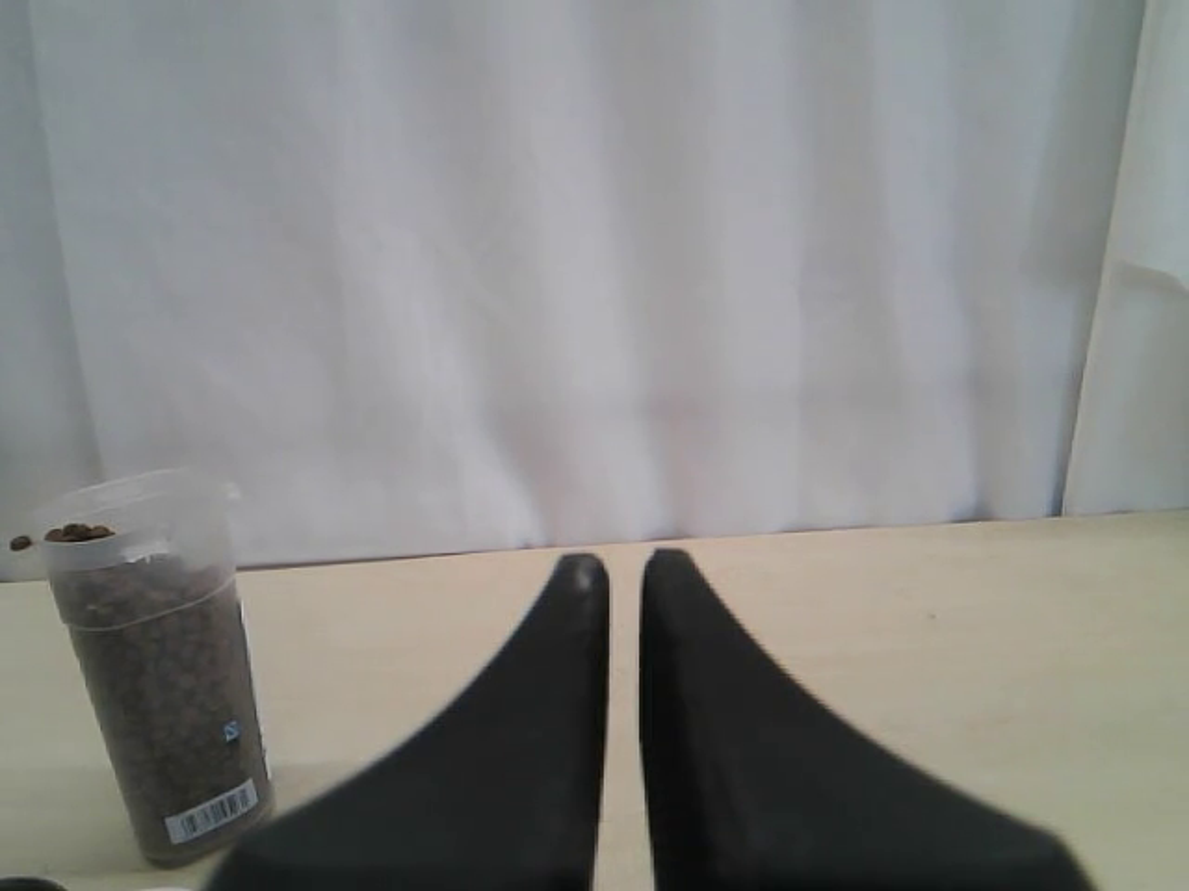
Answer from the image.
the container overall length = 180 mm
camera depth of the container = 401 mm
